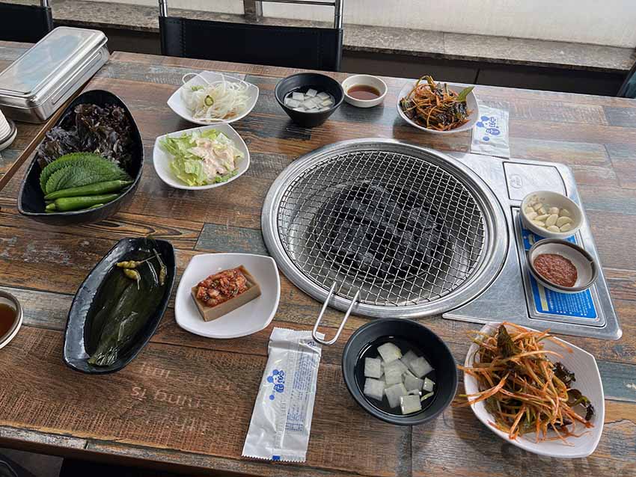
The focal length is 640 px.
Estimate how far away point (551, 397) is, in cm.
70.5
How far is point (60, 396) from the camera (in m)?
0.741
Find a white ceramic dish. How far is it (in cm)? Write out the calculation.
Position in the image: (582, 383)
Opposite edges: (464, 364), (603, 419)
Span in pixels = sqrt((603 - 464)^2 + (419 - 364)^2) = 149 px
Physical span ≈ 16.6 cm
Distance = focal length * physical span / span in pixels = 640 * 16.6 / 149 = 71.3 cm
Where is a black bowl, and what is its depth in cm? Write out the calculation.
Position in the image: (90, 292)
Opposite edges: (72, 367), (156, 240)
Span in pixels = sqrt((156 - 72)^2 + (367 - 240)^2) = 152 px
Physical span ≈ 18.8 cm
Distance = focal length * physical span / span in pixels = 640 * 18.8 / 152 = 79.2 cm
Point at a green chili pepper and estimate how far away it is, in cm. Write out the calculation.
Position in the image: (89, 189)
Opposite edges: (44, 197), (132, 182)
Span in pixels = sqrt((132 - 44)^2 + (197 - 182)^2) = 89 px
Physical span ≈ 12.3 cm
Distance = focal length * physical span / span in pixels = 640 * 12.3 / 89 = 88.4 cm
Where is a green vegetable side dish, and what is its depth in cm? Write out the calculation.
Position in the image: (123, 307)
Opposite edges: (92, 364), (155, 250)
Span in pixels = sqrt((155 - 92)^2 + (364 - 250)^2) = 130 px
Physical span ≈ 16.3 cm
Distance = focal length * physical span / span in pixels = 640 * 16.3 / 130 = 80.2 cm
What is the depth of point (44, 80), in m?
1.095
